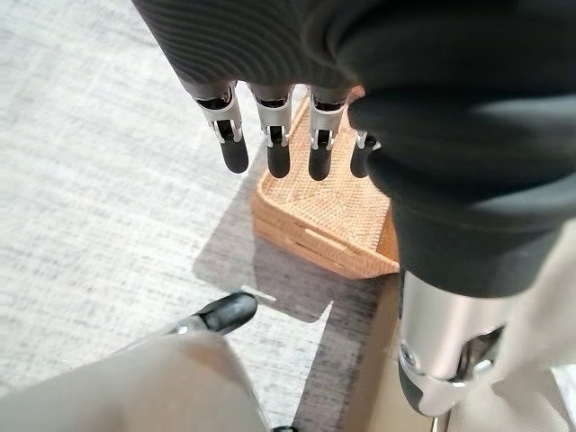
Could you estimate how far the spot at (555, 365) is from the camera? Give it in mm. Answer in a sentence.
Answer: Relative to the camera, the spot at (555, 365) sits at a depth of 316 millimetres.
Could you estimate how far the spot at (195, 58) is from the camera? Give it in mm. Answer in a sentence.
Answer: Relative to the camera, the spot at (195, 58) sits at a depth of 83 millimetres.
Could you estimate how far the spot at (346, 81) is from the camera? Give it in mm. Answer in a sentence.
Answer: Relative to the camera, the spot at (346, 81) sits at a depth of 79 millimetres.
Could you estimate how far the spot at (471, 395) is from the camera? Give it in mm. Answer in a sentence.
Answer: Relative to the camera, the spot at (471, 395) sits at a depth of 359 millimetres.
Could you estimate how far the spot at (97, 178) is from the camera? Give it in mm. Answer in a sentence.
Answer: Relative to the camera, the spot at (97, 178) sits at a depth of 581 millimetres.
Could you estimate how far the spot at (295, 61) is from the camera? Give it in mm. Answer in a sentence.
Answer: Relative to the camera, the spot at (295, 61) sits at a depth of 75 millimetres.
